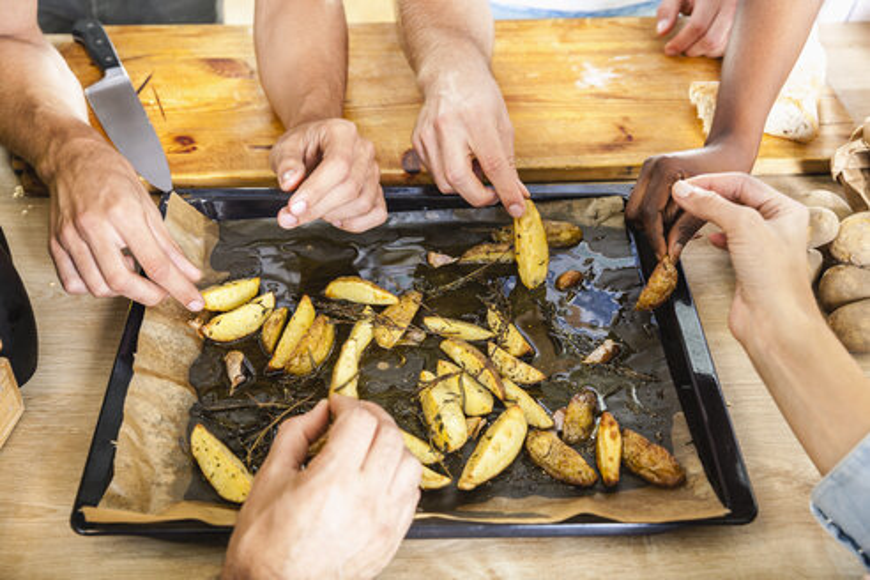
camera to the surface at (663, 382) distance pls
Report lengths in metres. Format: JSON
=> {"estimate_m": 0.649}
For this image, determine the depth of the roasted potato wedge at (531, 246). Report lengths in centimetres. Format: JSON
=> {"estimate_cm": 70.8}
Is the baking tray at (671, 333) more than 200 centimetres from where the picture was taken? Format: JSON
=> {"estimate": false}
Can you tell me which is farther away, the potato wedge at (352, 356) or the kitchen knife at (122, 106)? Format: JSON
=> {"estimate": "kitchen knife"}
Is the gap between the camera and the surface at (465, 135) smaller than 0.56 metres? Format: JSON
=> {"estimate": false}
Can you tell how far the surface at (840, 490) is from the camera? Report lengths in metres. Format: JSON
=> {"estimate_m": 0.516}
